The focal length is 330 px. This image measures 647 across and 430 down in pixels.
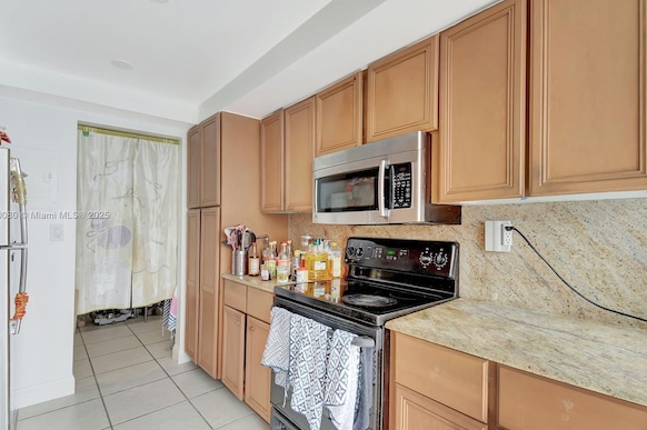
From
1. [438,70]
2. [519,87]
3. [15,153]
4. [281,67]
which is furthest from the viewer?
[15,153]

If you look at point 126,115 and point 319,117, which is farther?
point 126,115

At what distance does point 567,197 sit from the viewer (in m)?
1.19

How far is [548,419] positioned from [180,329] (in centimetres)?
281

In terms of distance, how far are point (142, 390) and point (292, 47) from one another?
2549 mm

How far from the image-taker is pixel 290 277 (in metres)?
2.31

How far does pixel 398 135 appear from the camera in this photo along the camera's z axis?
5.21 ft

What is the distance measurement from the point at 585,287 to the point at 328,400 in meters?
1.10

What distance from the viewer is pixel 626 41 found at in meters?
0.98

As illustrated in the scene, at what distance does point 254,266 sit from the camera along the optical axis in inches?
94.6

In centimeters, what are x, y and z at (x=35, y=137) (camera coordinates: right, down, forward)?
(-201, -54, 228)

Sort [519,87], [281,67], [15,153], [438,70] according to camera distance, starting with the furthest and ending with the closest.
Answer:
[15,153] → [281,67] → [438,70] → [519,87]

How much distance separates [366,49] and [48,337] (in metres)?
2.83

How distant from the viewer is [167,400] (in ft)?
7.46

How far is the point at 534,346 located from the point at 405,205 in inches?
28.7

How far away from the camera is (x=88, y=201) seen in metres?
3.03

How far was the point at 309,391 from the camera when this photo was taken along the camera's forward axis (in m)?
1.43

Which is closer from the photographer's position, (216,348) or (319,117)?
(319,117)

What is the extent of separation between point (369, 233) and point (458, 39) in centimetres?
118

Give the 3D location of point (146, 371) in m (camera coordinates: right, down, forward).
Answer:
(-1.46, 1.29, 2.70)

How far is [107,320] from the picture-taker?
3.78 meters

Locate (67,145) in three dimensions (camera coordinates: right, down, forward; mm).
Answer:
(-1876, -512, 2397)
